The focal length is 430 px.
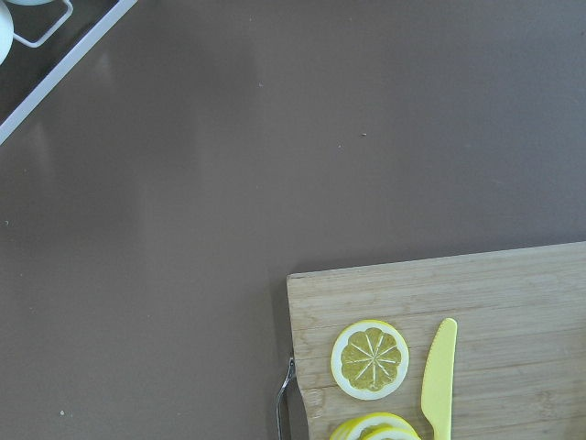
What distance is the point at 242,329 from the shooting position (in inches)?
13.13

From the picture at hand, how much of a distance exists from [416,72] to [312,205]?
135 mm

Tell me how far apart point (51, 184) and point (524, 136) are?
1.236 feet

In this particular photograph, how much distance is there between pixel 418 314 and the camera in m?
0.321

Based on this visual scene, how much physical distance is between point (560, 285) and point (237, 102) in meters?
0.287

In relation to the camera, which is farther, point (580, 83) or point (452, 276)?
point (580, 83)

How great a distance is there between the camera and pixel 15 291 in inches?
12.96

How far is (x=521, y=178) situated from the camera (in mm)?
342

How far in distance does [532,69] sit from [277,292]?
0.273m

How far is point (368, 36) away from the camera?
0.341 metres

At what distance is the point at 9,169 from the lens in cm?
33.1

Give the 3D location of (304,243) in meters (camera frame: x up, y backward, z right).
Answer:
(-0.016, -0.336, 0.009)

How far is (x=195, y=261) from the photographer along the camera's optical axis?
0.334 metres

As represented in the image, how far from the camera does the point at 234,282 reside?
1.096ft

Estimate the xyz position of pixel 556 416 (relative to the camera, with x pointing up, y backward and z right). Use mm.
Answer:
(-148, -323, 201)

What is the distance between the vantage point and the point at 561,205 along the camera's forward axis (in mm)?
342

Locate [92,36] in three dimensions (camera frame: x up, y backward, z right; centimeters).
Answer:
(14.6, -33.3, -15.7)

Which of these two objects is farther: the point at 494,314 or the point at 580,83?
the point at 580,83

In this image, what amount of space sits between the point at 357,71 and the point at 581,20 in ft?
0.623

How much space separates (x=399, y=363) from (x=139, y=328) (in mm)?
200
